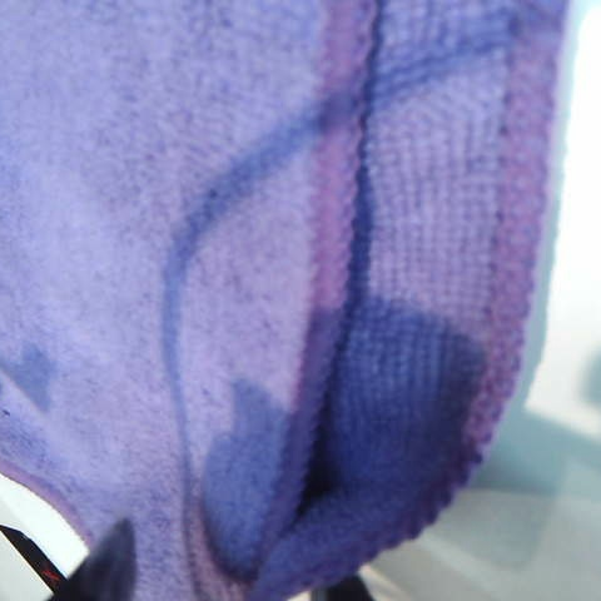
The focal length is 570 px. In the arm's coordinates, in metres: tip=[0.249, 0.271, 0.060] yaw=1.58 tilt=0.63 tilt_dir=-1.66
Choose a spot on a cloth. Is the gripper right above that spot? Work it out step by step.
Cloth: at (247, 277)
Where the gripper would land: (258, 487)
Error right in the image ≈ -0.006 m
Error up in the image ≈ 0.038 m
Image right, in the arm's axes = (cos(yaw), sin(yaw)) = (cos(1.58), sin(1.58)) = (-0.009, 1.000)
Image up, in the arm's axes = (-sin(yaw), cos(yaw)) = (-1.000, -0.009)
Move = error right × image right + error up × image up = -0.006 × (-0.009, 1.000) + 0.038 × (-1.000, -0.009) = (-0.038, -0.006) m
New position = tip + move = (0.249, 0.271) + (-0.038, -0.006) = (0.211, 0.265) m
Distance to move = √((-0.038)² + (-0.006)²) = 0.038 m
Lined up (within 0.02 m)? 0.038 ≥ 0.02, so no
